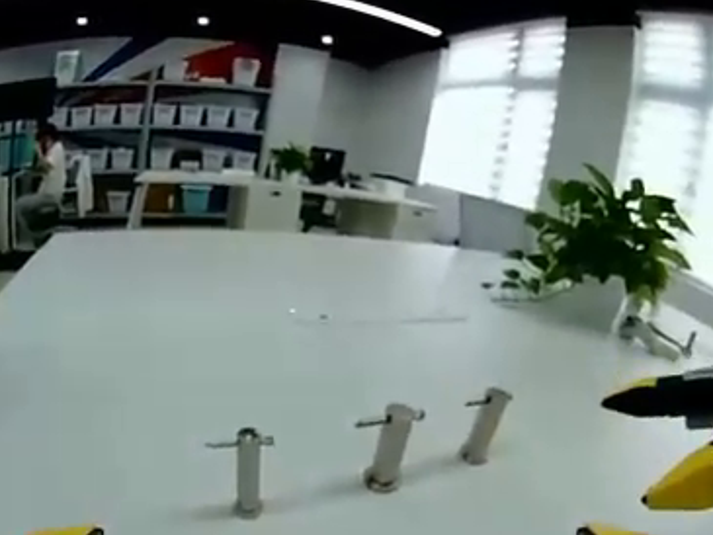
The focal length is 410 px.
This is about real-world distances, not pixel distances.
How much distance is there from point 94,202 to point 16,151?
5.906 ft

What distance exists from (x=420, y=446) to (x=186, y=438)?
0.193 meters

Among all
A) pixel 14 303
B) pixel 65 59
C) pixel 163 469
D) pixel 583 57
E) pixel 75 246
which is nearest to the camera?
pixel 163 469

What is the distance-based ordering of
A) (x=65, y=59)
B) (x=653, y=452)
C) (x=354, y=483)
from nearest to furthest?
(x=354, y=483) → (x=653, y=452) → (x=65, y=59)

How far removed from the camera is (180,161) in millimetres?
4700

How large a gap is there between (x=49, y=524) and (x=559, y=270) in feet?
3.062

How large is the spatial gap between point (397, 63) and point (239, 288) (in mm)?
5491

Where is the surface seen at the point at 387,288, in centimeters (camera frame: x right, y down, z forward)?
(5.8, 3.7, 76.8)

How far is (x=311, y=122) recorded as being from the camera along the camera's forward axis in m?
5.446

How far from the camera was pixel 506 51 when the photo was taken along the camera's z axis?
3.519 meters

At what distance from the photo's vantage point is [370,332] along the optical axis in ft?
1.784

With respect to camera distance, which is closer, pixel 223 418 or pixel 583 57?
pixel 223 418

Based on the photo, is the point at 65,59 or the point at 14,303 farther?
the point at 65,59

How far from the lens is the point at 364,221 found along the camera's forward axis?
12.447 feet

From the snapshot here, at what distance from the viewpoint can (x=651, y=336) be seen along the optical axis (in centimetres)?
77.1

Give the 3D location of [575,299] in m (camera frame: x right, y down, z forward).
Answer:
(0.534, 0.056, 0.913)

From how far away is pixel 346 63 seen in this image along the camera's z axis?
555.0 centimetres

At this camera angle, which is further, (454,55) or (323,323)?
(454,55)

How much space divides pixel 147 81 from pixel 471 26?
12.506 feet

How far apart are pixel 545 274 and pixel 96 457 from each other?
0.864 meters

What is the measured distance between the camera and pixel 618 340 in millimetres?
777

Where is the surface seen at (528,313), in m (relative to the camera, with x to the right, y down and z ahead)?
(0.356, 0.082, 0.804)

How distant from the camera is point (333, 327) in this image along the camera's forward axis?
0.544m
